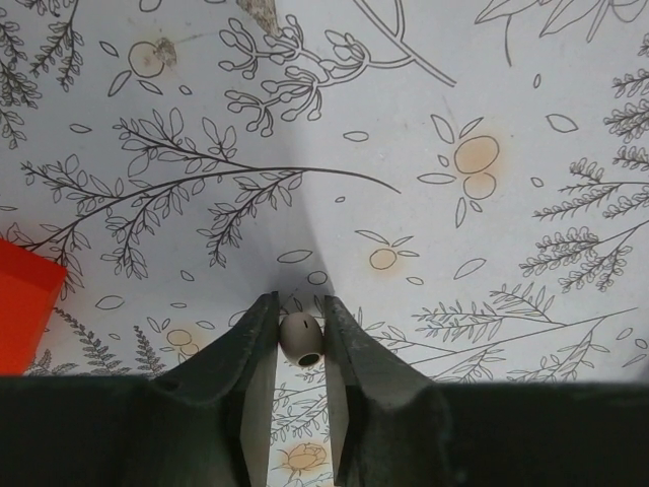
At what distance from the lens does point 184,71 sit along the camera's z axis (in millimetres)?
112

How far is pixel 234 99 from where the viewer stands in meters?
0.12

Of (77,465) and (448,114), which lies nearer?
(77,465)

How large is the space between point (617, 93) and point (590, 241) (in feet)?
0.15

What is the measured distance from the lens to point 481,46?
113mm

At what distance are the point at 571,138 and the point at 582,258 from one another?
43 millimetres

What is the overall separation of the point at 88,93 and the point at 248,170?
47 mm

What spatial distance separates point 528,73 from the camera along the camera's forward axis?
117 millimetres

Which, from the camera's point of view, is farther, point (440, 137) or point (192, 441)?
point (440, 137)

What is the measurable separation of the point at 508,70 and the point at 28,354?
174 mm

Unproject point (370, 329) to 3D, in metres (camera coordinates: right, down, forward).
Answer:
(0.016, 0.031, 0.158)

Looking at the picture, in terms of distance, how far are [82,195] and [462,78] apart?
11.3 cm

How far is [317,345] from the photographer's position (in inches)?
5.40

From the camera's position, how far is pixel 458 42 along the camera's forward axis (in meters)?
0.11

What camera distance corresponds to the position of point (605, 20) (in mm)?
112

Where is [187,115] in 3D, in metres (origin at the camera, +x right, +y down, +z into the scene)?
(-0.038, -0.035, 0.118)

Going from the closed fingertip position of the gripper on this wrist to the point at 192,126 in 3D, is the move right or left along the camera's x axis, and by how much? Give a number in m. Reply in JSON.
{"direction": "left", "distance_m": 0.028}

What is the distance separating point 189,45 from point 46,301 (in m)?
0.09

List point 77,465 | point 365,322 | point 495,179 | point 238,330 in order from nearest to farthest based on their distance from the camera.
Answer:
point 77,465 < point 238,330 < point 495,179 < point 365,322

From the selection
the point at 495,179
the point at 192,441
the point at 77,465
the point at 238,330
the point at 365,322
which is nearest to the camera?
the point at 77,465

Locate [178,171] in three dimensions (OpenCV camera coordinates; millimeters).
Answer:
(-43, -21, 126)

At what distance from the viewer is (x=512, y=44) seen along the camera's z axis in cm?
11.3

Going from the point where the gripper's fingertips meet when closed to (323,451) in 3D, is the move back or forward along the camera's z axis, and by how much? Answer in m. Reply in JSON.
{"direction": "forward", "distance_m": 0.044}

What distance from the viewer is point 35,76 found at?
0.363ft

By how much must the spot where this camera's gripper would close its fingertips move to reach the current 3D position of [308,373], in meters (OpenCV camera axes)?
(0.002, 0.030, 0.019)

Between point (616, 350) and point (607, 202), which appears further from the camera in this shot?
point (616, 350)

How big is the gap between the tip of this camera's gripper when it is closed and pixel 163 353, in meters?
0.06
